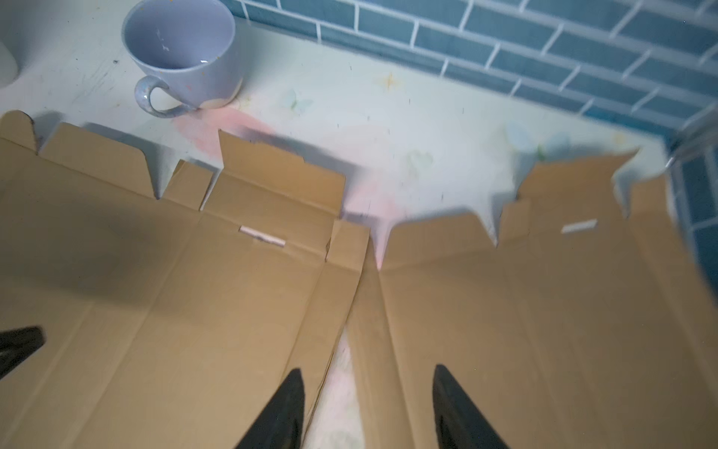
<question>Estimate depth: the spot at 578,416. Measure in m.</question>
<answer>Along the camera's viewing axis, the spot at 578,416 is 0.276m out.</answer>
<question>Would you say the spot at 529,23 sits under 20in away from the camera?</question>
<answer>Yes</answer>
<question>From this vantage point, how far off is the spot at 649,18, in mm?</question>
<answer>The depth of the spot at 649,18 is 318mm.</answer>
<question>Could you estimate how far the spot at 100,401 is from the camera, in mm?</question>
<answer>The estimated depth of the spot at 100,401 from the camera is 244mm.</answer>
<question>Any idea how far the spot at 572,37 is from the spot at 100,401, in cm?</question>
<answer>Going straight from the spot at 572,37 to the spot at 100,401 covers 68.9cm.</answer>
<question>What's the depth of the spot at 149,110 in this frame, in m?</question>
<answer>The distance from the camera to the spot at 149,110 is 0.278m.</answer>
